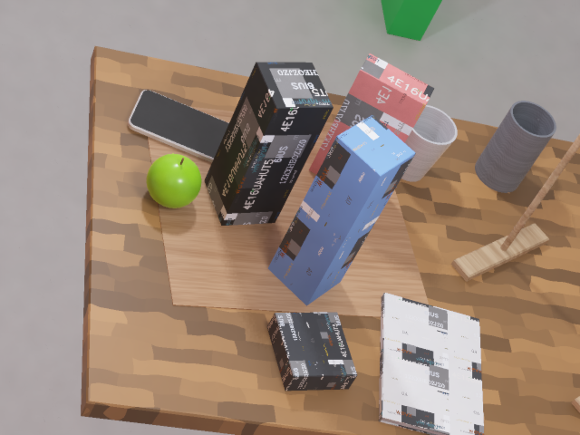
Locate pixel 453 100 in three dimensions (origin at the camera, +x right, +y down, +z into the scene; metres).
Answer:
(0.402, -0.288, 3.388)

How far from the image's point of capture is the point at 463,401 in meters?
1.571

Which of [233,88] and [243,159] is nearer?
[243,159]

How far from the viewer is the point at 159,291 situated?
1.542 metres

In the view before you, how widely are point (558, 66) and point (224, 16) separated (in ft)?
3.050

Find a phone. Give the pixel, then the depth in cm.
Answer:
(177, 125), 170.9 cm

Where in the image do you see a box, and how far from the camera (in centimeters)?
(267,142), 153.7 centimeters

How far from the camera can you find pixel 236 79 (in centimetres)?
181.8

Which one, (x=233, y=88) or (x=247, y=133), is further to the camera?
(x=233, y=88)

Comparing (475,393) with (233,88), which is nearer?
(475,393)

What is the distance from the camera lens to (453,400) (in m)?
1.568

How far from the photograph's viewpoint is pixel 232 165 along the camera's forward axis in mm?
1600

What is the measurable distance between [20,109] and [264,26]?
0.712 m

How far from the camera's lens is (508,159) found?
5.927 ft

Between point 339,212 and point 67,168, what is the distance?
4.634ft

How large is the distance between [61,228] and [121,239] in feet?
3.811

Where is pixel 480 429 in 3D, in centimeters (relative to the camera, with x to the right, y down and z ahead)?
(21.5, 23.8, 155.4)

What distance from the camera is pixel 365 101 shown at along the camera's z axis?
5.409ft

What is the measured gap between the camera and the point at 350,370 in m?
1.521
